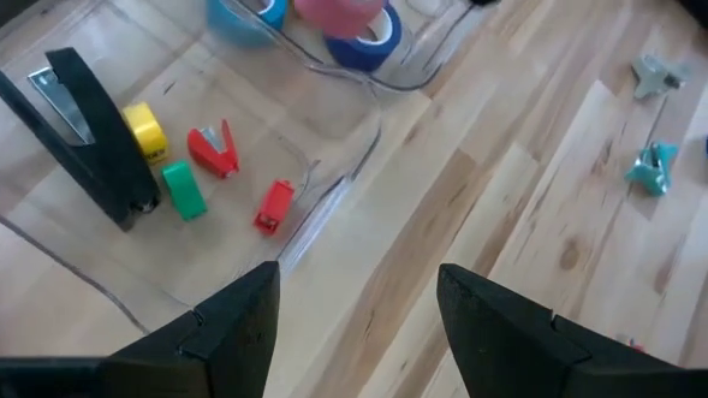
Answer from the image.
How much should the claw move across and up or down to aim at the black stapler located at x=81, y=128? Left: 0.17 m; up: 0.03 m.
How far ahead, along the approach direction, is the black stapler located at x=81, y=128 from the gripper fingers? 0.16 m.
